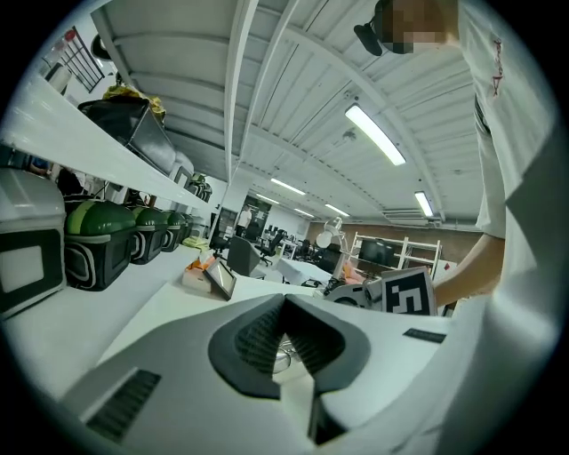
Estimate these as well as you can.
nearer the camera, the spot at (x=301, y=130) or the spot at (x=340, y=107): the spot at (x=340, y=107)
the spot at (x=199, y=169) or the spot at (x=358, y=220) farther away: the spot at (x=358, y=220)
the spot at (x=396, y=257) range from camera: 3.38 m
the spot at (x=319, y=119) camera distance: 1.78 m
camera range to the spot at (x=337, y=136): 2.00 m
